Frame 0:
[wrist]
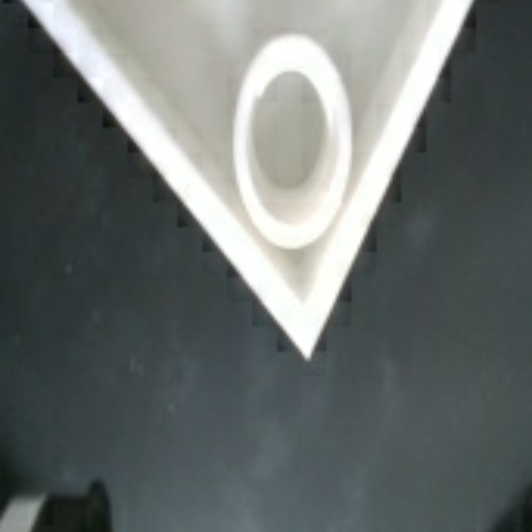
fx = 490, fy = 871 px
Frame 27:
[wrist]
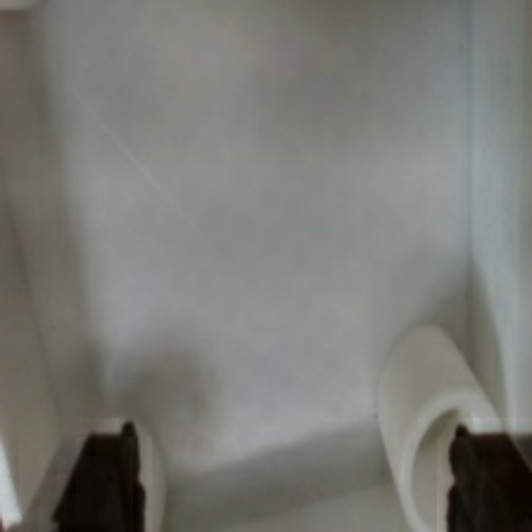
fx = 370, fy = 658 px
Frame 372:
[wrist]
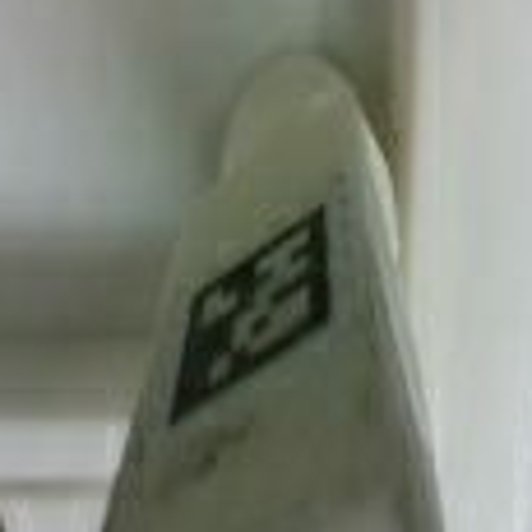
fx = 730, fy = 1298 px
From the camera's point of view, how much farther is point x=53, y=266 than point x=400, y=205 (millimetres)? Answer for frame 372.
24 mm
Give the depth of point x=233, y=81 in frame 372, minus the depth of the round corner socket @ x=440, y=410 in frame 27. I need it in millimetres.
32 mm
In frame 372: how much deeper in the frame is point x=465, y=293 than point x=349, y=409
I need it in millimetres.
63 mm
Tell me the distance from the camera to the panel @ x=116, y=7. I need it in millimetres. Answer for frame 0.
150 mm
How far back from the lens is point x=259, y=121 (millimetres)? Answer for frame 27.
123 mm
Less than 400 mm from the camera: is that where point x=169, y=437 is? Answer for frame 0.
yep
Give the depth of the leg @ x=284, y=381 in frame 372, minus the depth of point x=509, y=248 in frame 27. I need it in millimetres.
-45 mm
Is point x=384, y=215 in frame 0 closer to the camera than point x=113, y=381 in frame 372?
nope
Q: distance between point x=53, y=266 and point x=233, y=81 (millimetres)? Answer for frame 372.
45 mm
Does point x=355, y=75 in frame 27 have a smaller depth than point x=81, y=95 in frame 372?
yep
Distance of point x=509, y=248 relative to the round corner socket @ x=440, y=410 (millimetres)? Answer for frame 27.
38 mm
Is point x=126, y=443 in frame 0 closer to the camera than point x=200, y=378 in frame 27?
nope
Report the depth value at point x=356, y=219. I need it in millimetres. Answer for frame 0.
138 mm
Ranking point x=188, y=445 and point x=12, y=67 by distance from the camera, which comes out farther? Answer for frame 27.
point x=188, y=445
